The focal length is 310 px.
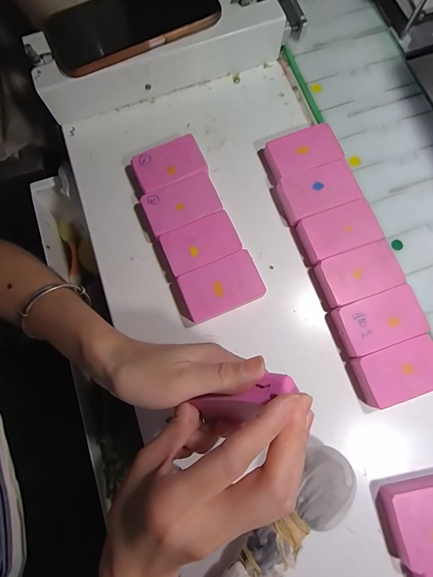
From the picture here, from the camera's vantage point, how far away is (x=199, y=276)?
0.919 ft

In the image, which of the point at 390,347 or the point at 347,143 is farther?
the point at 347,143

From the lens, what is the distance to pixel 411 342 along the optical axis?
25.9 centimetres

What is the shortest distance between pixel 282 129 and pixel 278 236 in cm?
12.3

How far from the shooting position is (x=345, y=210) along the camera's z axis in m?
0.291

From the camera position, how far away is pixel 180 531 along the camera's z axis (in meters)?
0.145

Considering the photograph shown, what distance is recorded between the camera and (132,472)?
18.3cm

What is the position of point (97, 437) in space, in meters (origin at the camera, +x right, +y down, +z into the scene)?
(-0.122, 0.153, 0.321)

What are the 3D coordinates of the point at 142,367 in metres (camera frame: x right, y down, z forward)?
(-0.046, 0.049, 0.191)

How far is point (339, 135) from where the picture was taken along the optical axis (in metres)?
0.322

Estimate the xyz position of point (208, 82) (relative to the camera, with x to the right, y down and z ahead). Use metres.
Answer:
(-0.009, -0.231, 0.348)

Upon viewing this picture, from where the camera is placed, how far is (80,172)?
33.5 centimetres

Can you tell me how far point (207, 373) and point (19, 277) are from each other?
0.188 metres

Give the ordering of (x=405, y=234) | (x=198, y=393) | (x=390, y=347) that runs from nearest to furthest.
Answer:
(x=198, y=393) < (x=390, y=347) < (x=405, y=234)

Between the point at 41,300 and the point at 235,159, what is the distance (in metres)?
0.229

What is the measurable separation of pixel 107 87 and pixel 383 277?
327 millimetres

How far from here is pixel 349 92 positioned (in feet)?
1.100

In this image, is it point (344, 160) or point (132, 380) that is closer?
point (132, 380)

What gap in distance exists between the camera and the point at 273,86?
34.7 cm

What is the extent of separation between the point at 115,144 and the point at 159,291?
169 mm

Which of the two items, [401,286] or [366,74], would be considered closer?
[401,286]

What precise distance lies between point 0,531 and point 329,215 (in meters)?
0.430

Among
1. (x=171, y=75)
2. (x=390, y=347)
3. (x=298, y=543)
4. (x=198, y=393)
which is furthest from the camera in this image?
(x=171, y=75)
